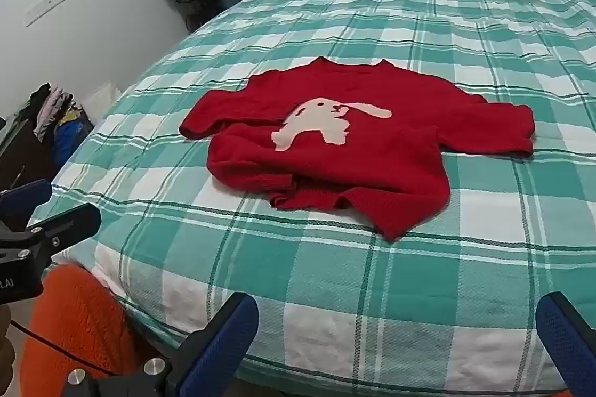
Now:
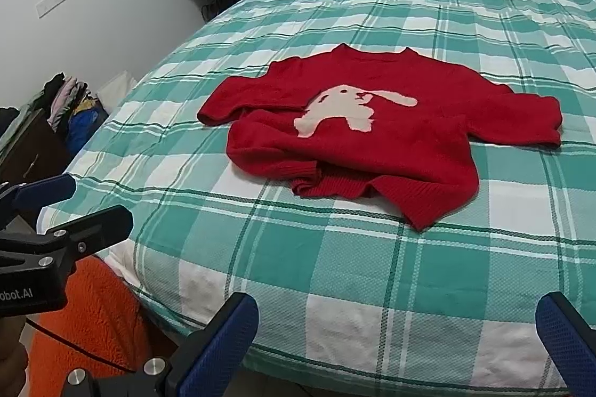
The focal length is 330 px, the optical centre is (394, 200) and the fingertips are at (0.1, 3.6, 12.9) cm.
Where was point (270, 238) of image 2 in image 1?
[248, 250]
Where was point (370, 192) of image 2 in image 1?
[343, 203]
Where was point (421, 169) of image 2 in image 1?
[393, 180]
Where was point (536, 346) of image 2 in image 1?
[509, 350]
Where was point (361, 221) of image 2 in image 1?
[334, 232]
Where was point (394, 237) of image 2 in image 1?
[366, 247]
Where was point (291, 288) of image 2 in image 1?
[269, 297]
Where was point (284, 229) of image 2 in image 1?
[261, 240]
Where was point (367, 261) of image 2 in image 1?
[340, 270]
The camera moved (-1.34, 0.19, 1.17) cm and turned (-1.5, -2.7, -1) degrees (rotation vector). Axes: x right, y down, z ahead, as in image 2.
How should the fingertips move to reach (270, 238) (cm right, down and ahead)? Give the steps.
Match in image 1: (248, 250)
Lens distortion: too large to triangulate
Depth by eye ≈ 33.8 cm
Right of the camera ≈ -13.4 cm
Down from the camera ≈ 4.2 cm
From the fingertips = (right, down, depth) − fingertips = (-13.4, 4.2, 33.8) − (0.1, 3.6, 12.9) = (-13.5, 0.6, 20.9) cm
Is that point where the fingertips would close? no
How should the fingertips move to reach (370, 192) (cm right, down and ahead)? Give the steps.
Match in image 1: (343, 203)
Lens distortion: too large to triangulate
Depth by eye ≈ 36.5 cm
Right of the camera = (x − centre x) × depth ÷ focal length = (370 − 394) × 36.5 ÷ 330 = -2.7 cm
Down from the camera = (y − centre y) × depth ÷ focal length = (192 − 200) × 36.5 ÷ 330 = -0.9 cm
From the fingertips = (right, down, depth) − fingertips = (-2.7, -0.9, 36.5) − (0.1, 3.6, 12.9) = (-2.8, -4.5, 23.6) cm
Is that point where the fingertips would close? no
